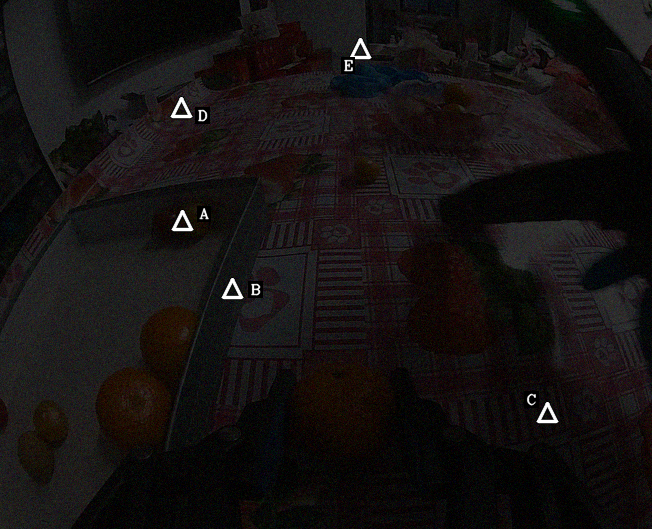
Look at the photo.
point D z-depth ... 0.456 m.
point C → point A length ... 0.242 m.
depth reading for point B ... 0.142 m.
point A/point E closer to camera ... Point A.
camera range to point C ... 0.099 m.
